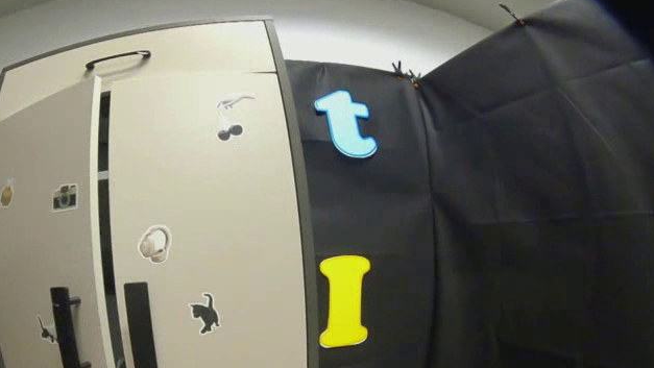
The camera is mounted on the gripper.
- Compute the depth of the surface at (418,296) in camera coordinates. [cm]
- 114.5 centimeters.
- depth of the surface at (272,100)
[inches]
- 20.3 inches.
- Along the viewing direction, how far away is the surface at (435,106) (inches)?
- 52.5 inches.
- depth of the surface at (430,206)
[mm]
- 1265 millimeters.
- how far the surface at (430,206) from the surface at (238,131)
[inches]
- 37.9 inches.
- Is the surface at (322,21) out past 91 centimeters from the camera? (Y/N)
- Y.
